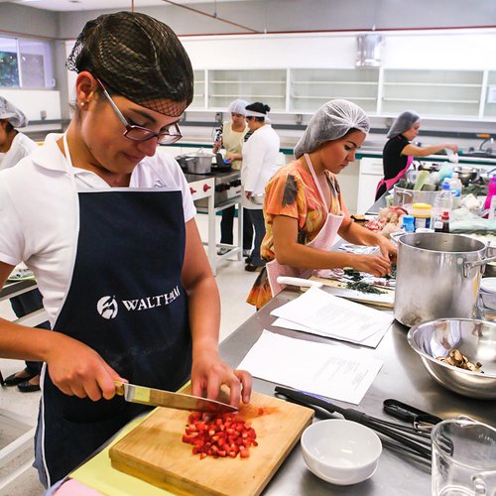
Prompt: What is the direct line distance between the chef knife at x=170, y=399 and point x=138, y=101? No need to be exact.
Response: 0.5 m

Prompt: I need the actual distance from the chopped red tomato pile at x=219, y=435 to the black eyeglasses at x=141, y=130, not the on-screen one. No need to be exact.
Response: 0.5 m

Prompt: The chopped red tomato pile is how far from the camera? No need to be exact.
Response: 1.2 m

Prompt: Nearer to camera: the black eyeglasses, or point x=249, y=343?
Response: the black eyeglasses

Prompt: In three-dimensional space, how far apart are point x=249, y=343 and the white ceramic bowl at x=340, y=450? No need to be exact.
Response: 0.4 m

Prompt: Depth reading at the chef knife at x=170, y=399? No need to be exact.
Response: 1.2 m

Prompt: Compute the depth of the white ceramic bowl at x=340, y=450 in camera coordinates. No need to be exact.
Response: 1.2 m

Prompt: Please report the distance between the lens and point x=138, y=101. No need to be exact.
Response: 1.2 m

